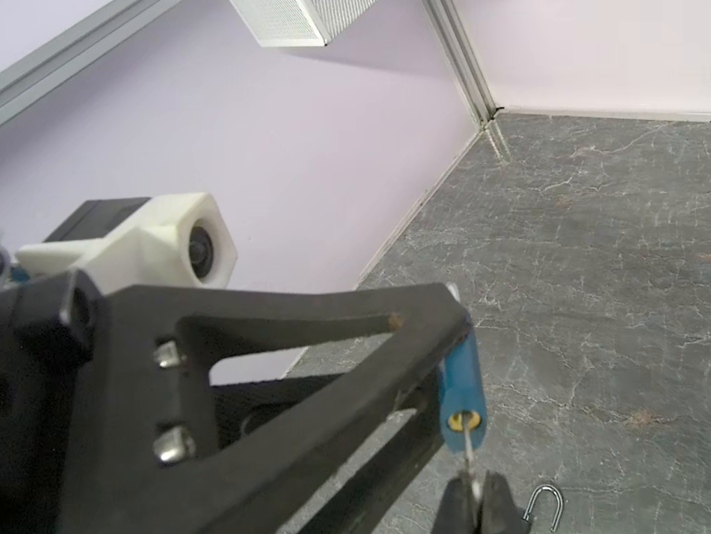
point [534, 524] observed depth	0.353 m
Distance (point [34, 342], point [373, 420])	0.065 m
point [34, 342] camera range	0.105 m
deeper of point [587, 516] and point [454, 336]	point [587, 516]
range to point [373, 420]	0.100 m
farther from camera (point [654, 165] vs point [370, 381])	point [654, 165]
